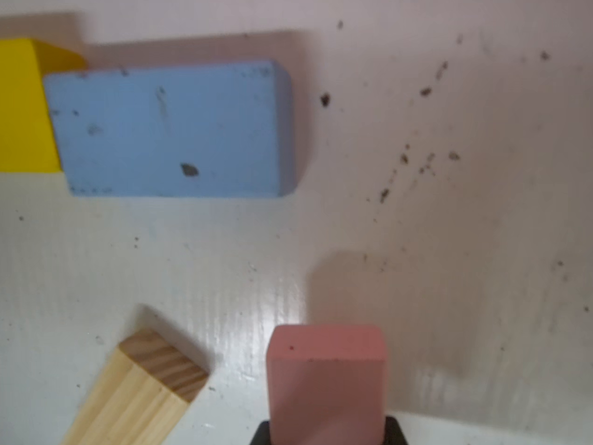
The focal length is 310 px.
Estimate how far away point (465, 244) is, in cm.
9.0
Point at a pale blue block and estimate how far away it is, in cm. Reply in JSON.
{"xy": [187, 131], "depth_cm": 7.7}
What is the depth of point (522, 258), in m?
0.089
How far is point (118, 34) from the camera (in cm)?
8.7
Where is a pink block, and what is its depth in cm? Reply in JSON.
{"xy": [327, 372], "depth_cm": 7.4}
